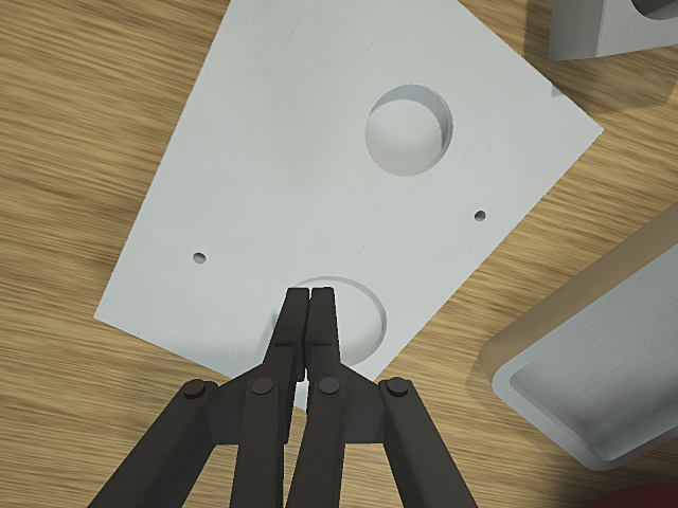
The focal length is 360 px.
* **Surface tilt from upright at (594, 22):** 0 deg
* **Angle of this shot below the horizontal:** 64 deg
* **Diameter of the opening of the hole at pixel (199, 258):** 0.2 inches
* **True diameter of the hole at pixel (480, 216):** 0.2 inches
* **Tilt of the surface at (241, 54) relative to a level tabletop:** 0 deg
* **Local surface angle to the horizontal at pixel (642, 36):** 0 deg
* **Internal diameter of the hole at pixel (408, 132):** 1.2 inches
